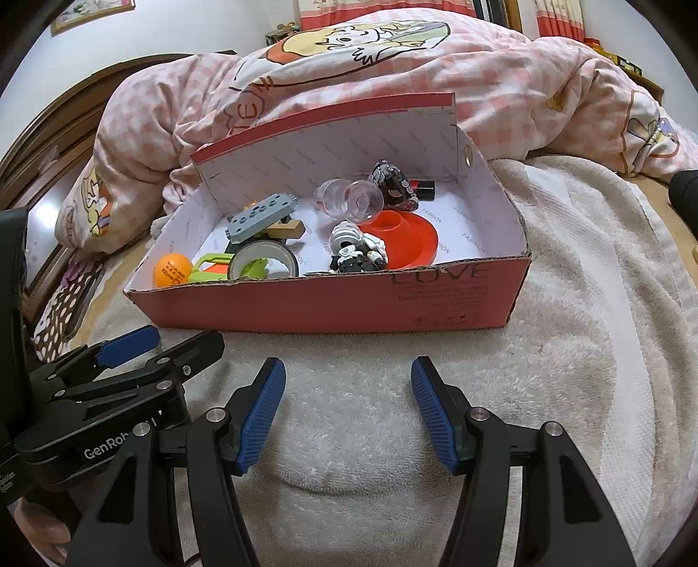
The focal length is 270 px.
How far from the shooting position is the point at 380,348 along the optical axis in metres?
0.144

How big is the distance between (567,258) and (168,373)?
24.0 cm

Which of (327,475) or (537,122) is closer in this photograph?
(327,475)

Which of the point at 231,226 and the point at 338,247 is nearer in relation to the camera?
the point at 338,247

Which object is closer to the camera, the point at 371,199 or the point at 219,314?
the point at 219,314

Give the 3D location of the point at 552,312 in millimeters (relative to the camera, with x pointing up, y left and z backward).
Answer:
(-11, -115, -120)

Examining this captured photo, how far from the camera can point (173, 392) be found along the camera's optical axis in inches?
3.15

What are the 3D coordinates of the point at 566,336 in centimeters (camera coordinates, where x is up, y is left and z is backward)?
(-2.3, -11.4, -10.6)

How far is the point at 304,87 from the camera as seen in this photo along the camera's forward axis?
238 mm

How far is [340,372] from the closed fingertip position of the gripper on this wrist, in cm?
1.4

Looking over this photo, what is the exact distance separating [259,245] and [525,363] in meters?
0.175

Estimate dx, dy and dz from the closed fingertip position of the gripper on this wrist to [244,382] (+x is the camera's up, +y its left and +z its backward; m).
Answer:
(-0.018, 0.066, -0.019)

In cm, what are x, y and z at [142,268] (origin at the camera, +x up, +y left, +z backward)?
(2.2, 18.3, -18.4)

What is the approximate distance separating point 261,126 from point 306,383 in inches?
8.83

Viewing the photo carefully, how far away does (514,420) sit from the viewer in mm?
90

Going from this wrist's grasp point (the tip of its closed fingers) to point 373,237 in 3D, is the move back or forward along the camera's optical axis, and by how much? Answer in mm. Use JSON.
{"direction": "forward", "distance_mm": 32}

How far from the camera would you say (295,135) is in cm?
21.4

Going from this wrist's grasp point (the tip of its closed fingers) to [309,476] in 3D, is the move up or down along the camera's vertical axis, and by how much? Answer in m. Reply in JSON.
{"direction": "down", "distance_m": 0.048}

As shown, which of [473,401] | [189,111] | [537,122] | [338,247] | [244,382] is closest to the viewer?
[473,401]

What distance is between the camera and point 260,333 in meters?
0.167

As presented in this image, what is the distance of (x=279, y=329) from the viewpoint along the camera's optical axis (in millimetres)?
157

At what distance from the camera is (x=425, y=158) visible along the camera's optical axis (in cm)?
21.8

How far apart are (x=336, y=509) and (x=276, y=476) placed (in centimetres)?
3.4

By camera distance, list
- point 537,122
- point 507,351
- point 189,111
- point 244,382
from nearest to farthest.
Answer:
1. point 507,351
2. point 244,382
3. point 537,122
4. point 189,111

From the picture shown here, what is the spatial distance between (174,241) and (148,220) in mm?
261

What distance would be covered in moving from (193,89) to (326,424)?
47.4 cm

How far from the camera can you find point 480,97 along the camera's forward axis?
0.179m
